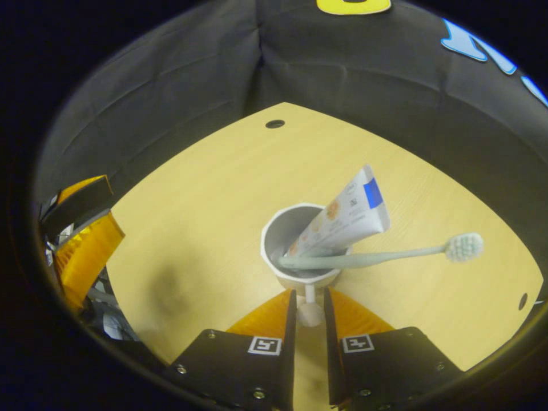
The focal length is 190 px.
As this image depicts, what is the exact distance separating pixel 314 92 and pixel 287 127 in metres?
0.193

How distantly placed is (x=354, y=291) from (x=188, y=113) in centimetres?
93.6

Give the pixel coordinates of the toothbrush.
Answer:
(376,260)

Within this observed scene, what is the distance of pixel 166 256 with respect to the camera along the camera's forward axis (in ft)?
0.999

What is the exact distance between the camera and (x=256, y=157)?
0.424 metres

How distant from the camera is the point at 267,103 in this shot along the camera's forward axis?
0.623 meters

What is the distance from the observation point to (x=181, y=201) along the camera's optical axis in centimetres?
38.6

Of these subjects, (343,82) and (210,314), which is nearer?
(210,314)

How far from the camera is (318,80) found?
45.9cm

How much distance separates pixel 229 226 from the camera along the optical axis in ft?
1.035

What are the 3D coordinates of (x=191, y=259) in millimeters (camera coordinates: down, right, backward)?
(100, -147, -292)

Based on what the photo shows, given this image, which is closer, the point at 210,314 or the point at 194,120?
the point at 210,314

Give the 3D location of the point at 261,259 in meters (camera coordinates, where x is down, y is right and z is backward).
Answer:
(0.087, -0.019, -0.262)

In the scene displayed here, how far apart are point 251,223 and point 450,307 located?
0.348 metres

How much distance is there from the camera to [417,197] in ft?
0.859

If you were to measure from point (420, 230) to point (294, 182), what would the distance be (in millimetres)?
239

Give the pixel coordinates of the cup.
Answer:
(296, 242)

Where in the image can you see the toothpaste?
[345,220]

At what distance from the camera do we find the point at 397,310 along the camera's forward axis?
163 mm

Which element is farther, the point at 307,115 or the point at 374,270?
the point at 307,115
